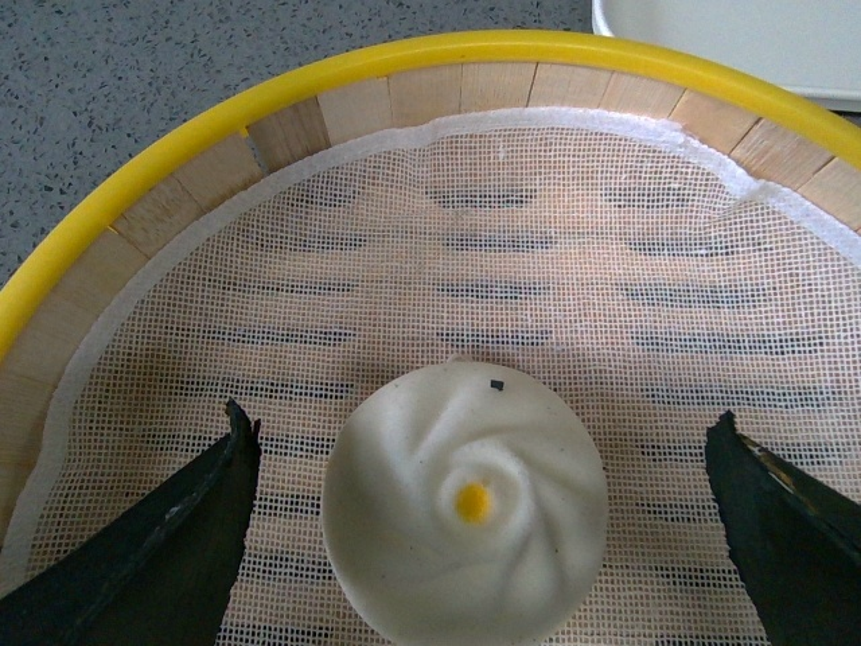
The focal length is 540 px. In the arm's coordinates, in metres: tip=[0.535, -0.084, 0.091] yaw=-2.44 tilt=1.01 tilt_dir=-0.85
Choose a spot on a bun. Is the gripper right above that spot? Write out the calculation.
Bun: pixel (464, 517)
Spot straight below the gripper: (476, 444)
Offset right in the image ≈ -0.002 m
Offset up in the image ≈ -0.015 m
Image right, in the arm's axes = (cos(yaw), sin(yaw)) = (cos(-2.44), sin(-2.44)) = (-0.764, -0.645)
Image up, in the arm's axes = (-sin(yaw), cos(yaw)) = (0.645, -0.764)
Move = offset right * image right + offset up * image up = -0.002 * (-0.764, -0.645) + (-0.015) * (0.645, -0.764) = (-0.008, 0.013) m
Goal = tip + move = (0.535, -0.084) + (-0.008, 0.013) = (0.527, -0.071) m
Distance to move = sqrt((-0.008)^2 + 0.013^2) = 0.015 m
Lined up (within 0.02 m)? 0.015 < 0.02, so yes
